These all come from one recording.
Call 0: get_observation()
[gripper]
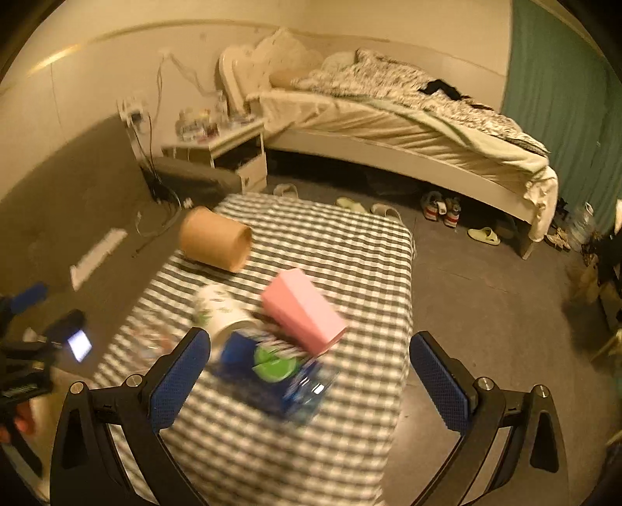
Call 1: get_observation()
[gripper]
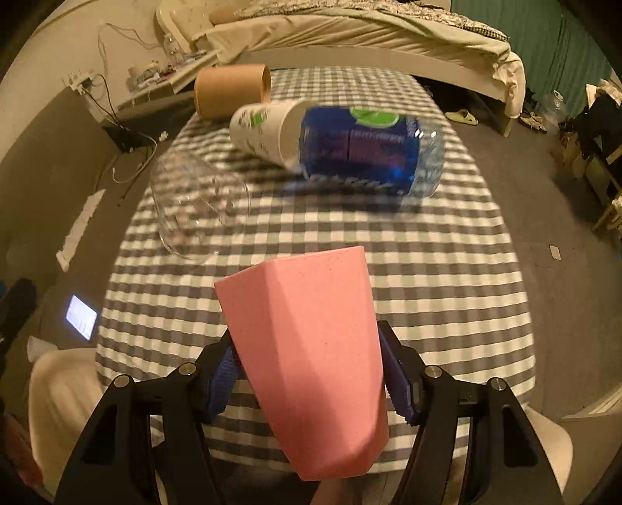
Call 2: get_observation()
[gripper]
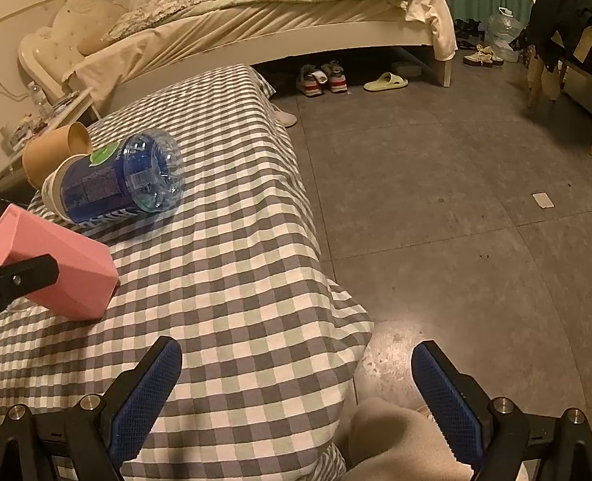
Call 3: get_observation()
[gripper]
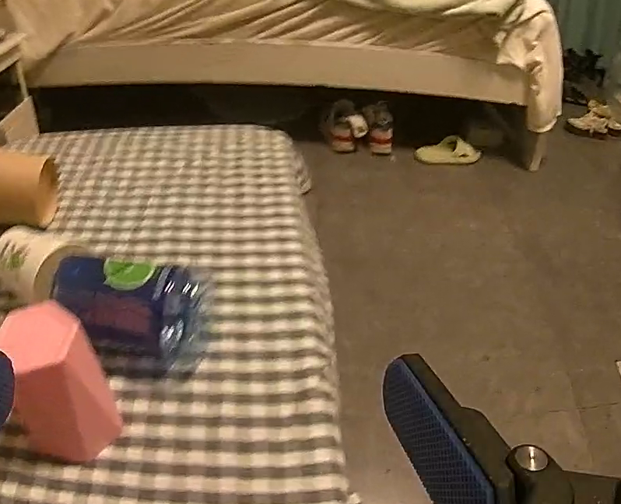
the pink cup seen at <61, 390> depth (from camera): 8.9 in
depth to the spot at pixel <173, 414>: 11.9 in
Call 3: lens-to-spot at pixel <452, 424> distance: 3.5 in
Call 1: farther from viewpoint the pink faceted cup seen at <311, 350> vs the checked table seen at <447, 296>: the checked table
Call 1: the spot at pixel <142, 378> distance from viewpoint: 5.5 in
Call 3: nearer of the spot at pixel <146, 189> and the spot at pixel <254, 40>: the spot at pixel <146, 189>
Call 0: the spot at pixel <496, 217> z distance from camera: 50.6 in
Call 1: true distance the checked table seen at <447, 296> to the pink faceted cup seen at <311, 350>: 4.9 in
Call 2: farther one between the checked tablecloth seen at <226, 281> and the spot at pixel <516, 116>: the spot at pixel <516, 116>
